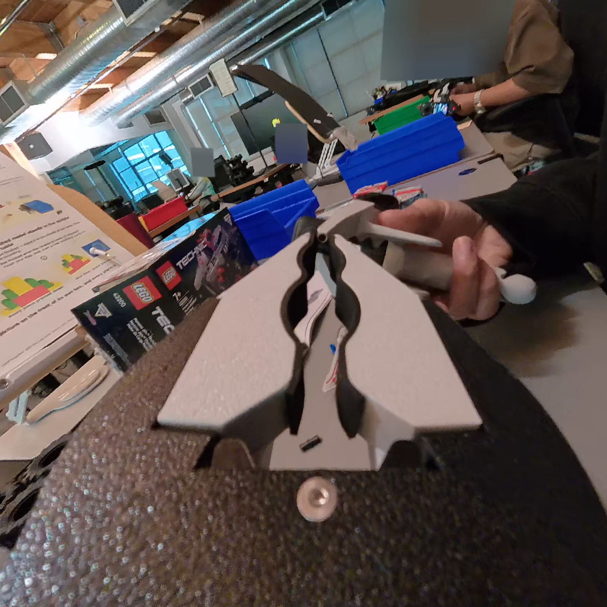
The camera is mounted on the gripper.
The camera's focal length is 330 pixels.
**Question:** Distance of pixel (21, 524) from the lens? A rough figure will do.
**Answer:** approximately 30cm

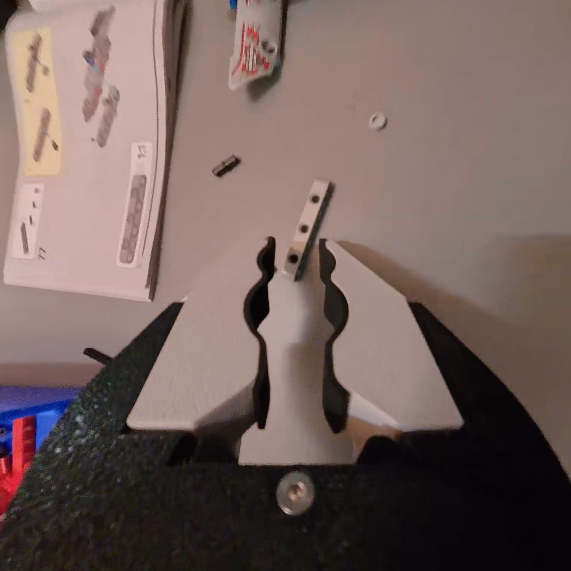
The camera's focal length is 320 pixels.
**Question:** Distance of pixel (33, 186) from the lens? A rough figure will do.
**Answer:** approximately 23cm

